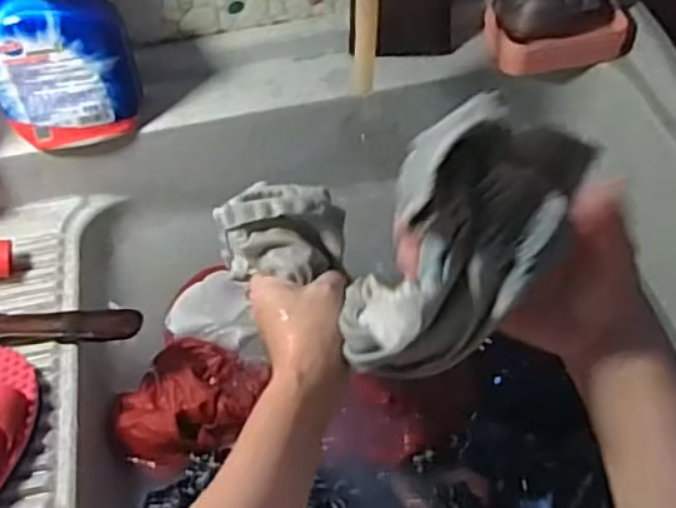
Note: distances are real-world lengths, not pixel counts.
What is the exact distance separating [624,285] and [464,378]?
257 millimetres

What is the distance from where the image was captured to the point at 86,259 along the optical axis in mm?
733

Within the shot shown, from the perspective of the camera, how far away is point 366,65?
0.673m

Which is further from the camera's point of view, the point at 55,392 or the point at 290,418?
the point at 55,392

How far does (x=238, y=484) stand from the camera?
435 mm

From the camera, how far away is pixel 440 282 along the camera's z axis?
436 mm

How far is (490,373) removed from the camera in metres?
0.668

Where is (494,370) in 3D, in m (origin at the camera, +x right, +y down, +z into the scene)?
(0.136, 0.102, 0.669)

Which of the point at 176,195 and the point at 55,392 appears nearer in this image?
the point at 55,392

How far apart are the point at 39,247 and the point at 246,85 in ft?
0.869

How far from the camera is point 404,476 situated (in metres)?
0.648

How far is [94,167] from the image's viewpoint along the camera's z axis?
75.6 cm

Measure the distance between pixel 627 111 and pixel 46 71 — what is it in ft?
1.786

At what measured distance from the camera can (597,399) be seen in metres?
0.461

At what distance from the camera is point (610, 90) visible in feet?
2.507

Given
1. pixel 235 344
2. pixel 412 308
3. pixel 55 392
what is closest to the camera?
pixel 412 308

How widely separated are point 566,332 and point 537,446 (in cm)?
22.4

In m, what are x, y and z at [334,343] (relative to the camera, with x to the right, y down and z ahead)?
(-0.003, 0.060, 0.507)

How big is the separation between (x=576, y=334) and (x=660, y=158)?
13.00 inches

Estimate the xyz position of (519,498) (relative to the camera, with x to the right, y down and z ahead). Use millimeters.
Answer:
(148, 200, 627)

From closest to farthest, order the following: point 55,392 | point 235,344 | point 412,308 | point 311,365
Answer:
1. point 412,308
2. point 311,365
3. point 55,392
4. point 235,344

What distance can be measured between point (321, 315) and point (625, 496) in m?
0.213

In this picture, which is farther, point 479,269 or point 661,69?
point 661,69
